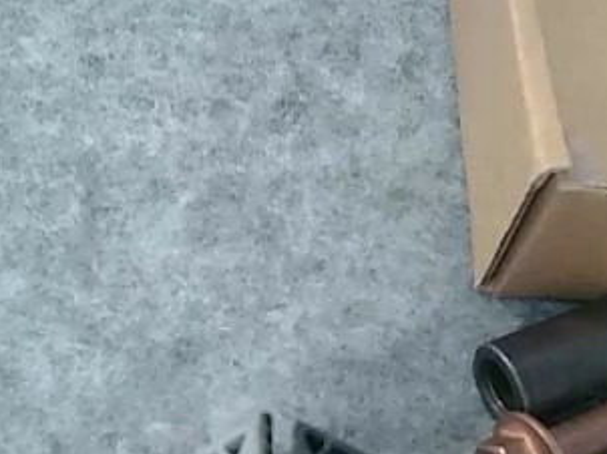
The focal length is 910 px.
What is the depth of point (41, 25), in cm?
20.6
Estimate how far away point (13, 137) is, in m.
0.190
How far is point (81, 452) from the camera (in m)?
0.164
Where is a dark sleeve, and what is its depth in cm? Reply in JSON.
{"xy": [569, 354], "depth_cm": 17.1}
